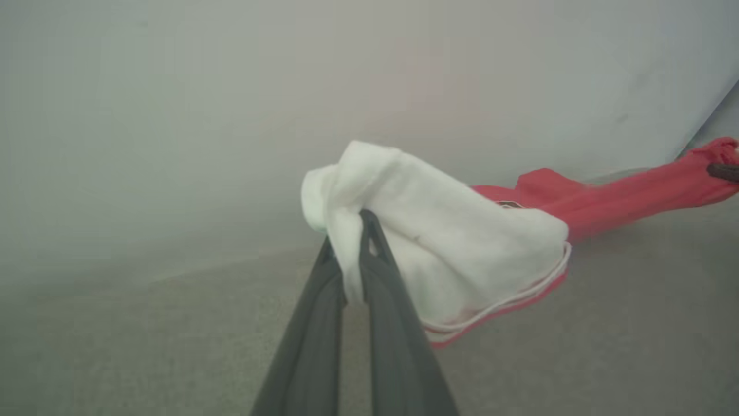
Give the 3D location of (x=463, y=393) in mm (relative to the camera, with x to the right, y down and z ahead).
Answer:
(60, 122, 172)

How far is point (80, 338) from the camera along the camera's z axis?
0.190 meters

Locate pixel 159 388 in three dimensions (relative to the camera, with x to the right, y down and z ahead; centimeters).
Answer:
(-12.7, 11.7, 16.6)

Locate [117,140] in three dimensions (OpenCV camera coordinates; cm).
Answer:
(-27.0, -6.1, 29.8)

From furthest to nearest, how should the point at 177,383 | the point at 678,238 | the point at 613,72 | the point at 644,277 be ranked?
the point at 613,72, the point at 678,238, the point at 644,277, the point at 177,383

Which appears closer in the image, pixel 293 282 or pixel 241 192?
pixel 293 282

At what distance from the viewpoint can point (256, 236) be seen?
426mm

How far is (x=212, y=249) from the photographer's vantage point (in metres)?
0.419

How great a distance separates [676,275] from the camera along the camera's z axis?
10.37 inches

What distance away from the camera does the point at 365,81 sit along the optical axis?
0.331 m

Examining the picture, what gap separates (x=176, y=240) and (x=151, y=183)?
9.7 cm

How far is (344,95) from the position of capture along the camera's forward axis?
0.335 metres

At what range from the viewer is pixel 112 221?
352 mm

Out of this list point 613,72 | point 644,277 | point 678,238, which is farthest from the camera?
point 613,72

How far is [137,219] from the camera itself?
0.360 meters

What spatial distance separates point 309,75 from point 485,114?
9.97 inches

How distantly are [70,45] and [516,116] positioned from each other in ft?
1.729

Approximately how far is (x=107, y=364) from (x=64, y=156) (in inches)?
9.81

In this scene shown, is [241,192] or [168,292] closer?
[168,292]

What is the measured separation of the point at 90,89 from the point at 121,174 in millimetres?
98

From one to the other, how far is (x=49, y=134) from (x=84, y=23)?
12.6 cm

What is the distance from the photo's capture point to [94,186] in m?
0.320
